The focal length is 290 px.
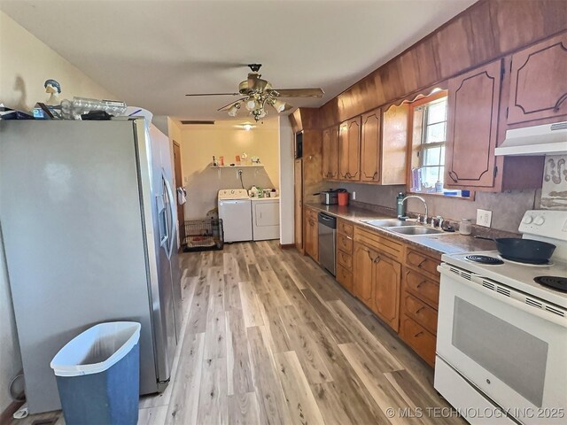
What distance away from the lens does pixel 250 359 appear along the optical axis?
2.17m

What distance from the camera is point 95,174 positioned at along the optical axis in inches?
62.9

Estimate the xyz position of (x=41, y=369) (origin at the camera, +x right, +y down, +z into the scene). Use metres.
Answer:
(-1.40, 0.91, 1.67)

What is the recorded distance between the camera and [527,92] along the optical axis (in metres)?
1.49

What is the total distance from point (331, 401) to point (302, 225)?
3169mm

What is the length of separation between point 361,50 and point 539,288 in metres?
1.96

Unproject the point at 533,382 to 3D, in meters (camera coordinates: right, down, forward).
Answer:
(1.06, 0.72, 1.22)

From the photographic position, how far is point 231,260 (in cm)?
457

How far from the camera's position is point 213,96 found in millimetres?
3484

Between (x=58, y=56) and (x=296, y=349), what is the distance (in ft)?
9.52

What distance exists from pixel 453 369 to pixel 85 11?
289 cm

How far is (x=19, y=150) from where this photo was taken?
151 centimetres

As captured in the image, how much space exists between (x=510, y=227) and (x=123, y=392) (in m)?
2.53

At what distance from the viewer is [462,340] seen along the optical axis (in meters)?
1.57

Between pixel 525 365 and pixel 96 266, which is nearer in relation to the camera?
pixel 525 365

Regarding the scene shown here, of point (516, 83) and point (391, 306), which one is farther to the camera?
point (391, 306)

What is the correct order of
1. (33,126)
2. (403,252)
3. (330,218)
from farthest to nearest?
(330,218) > (403,252) > (33,126)

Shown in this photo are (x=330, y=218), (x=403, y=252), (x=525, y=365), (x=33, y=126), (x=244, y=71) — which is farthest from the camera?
(x=330, y=218)

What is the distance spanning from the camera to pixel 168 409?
1727mm

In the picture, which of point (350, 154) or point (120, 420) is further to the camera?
point (350, 154)

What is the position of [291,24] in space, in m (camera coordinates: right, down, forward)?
(0.05, -1.19, 1.83)

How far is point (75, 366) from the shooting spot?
1359 mm

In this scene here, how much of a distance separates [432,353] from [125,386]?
184 cm
